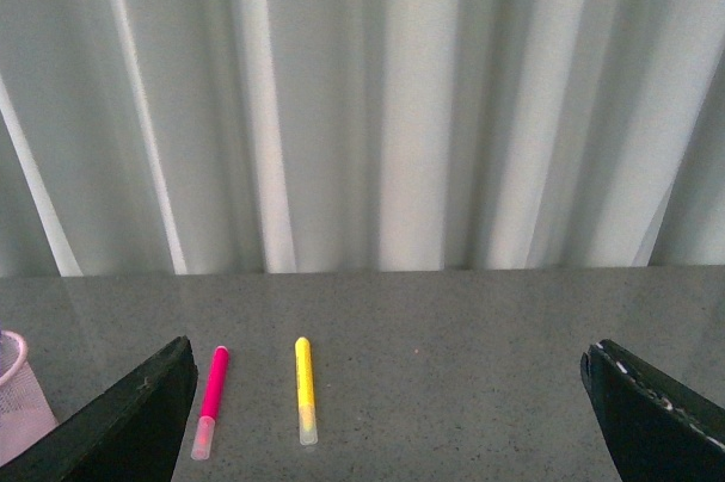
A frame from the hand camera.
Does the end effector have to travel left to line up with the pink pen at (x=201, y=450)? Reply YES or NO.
YES
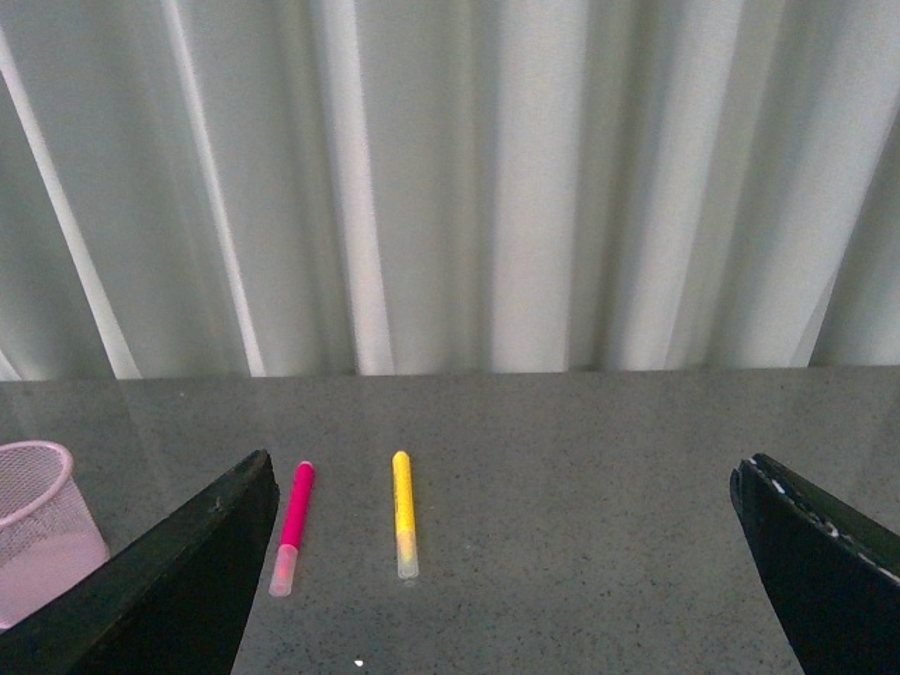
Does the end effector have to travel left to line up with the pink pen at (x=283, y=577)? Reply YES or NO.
YES
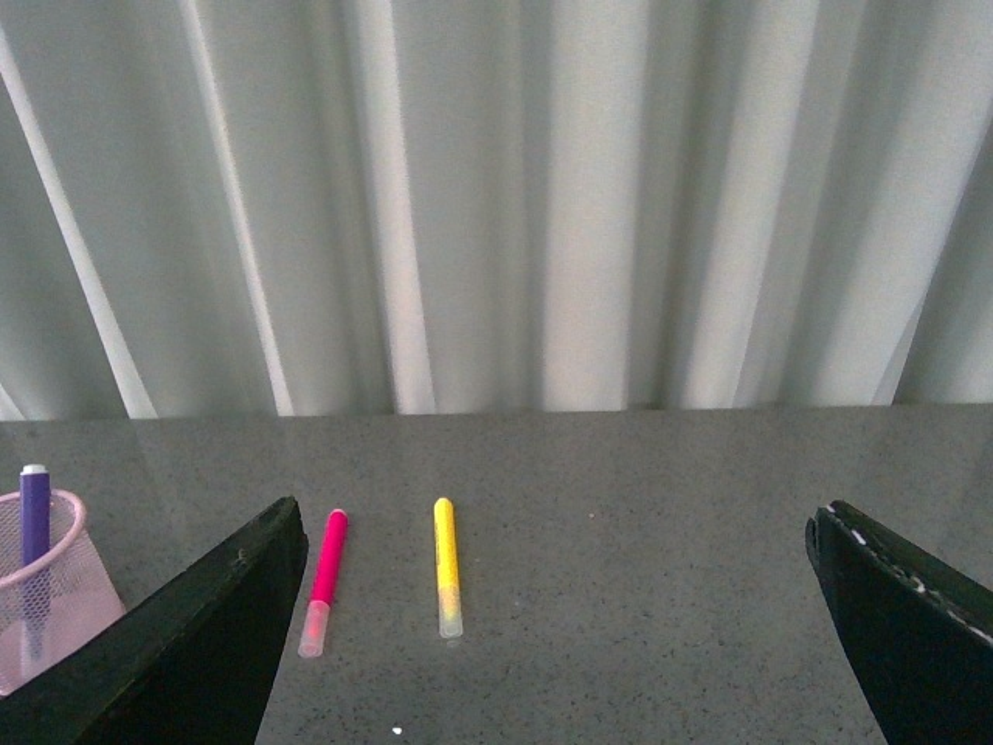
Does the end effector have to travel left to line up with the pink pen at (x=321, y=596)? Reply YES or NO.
YES
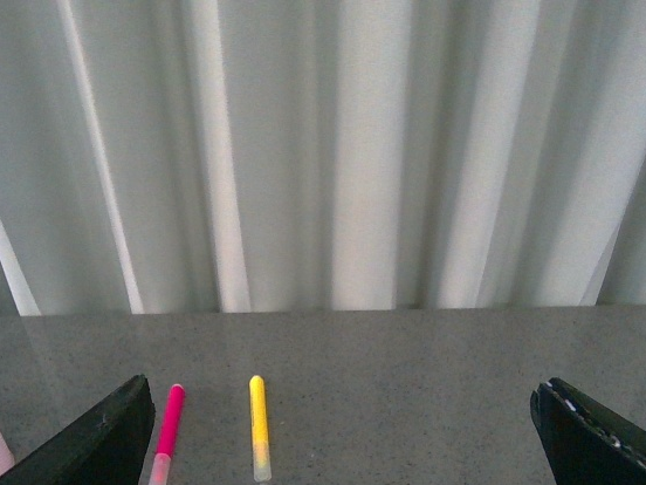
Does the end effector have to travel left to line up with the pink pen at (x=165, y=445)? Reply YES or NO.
YES
